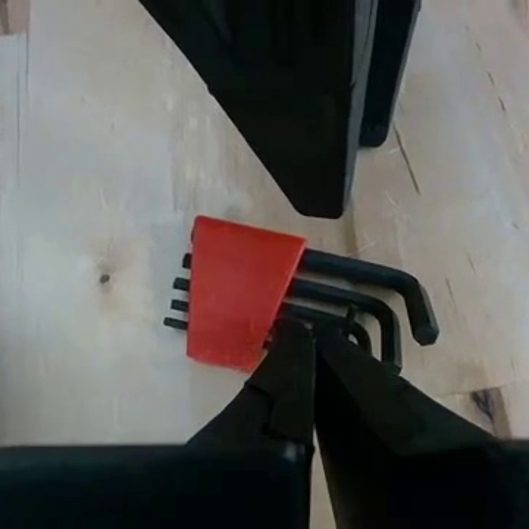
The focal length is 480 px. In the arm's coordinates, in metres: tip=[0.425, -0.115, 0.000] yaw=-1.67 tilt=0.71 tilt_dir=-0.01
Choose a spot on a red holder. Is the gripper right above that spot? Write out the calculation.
Red holder: at (241, 291)
Going straight down, the gripper lands at: (313, 353)
Error right in the picture ≈ -0.018 m
Error up in the picture ≈ 0.015 m
Picture right, in the arm's axes = (cos(yaw), sin(yaw)) = (cos(-1.67), sin(-1.67)) = (-0.099, -0.995)
Picture up, in the arm's axes = (-sin(yaw), cos(yaw)) = (0.995, -0.099)
Move = error right × picture right + error up × picture up = -0.018 × (-0.099, -0.995) + 0.015 × (0.995, -0.099) = (0.017, 0.016) m
New position = tip + move = (0.425, -0.115) + (0.017, 0.016) = (0.442, -0.099) m
Distance to move = √(0.017² + 0.016²) = 0.023 m
Lined up (within 0.02 m)? 0.023 ≥ 0.02, so no
